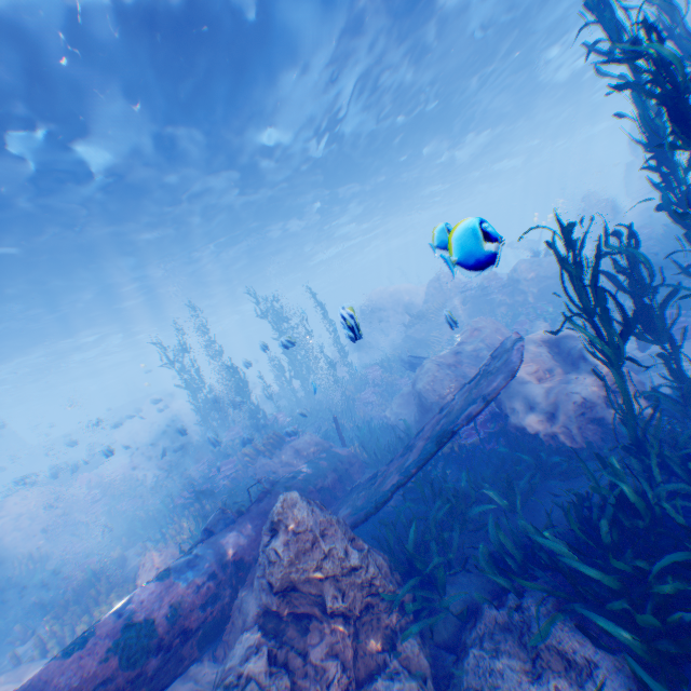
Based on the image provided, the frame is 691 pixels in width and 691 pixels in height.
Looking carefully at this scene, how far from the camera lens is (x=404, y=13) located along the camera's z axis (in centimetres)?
1148

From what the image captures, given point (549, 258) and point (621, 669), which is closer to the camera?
point (621, 669)

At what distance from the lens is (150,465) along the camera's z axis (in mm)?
27719

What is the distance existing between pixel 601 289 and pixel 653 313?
6.24 ft

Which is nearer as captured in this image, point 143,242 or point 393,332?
point 143,242

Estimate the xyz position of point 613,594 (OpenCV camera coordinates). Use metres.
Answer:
(2.97, 2.76, 3.83)

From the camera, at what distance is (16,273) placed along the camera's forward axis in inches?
624

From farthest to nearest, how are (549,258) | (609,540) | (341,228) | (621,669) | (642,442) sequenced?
(341,228), (549,258), (642,442), (609,540), (621,669)

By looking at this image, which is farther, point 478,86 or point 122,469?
point 122,469

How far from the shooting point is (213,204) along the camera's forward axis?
59.0ft

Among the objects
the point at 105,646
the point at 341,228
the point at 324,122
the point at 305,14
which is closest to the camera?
the point at 105,646

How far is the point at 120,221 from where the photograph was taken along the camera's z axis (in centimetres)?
1564

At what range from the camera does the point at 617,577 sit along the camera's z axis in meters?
3.77

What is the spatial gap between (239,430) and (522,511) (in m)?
14.5

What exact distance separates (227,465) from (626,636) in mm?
12860

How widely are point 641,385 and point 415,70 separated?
15040 millimetres

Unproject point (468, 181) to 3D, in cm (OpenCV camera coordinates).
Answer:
(1412, -1885, 3981)

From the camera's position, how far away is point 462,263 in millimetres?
2285

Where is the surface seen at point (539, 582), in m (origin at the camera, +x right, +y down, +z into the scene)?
(2.51, 3.07, 4.47)

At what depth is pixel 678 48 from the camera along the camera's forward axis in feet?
19.9

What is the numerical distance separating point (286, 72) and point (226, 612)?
48.6 ft

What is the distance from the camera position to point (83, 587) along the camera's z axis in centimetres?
1096

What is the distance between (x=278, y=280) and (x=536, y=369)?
39.7 m
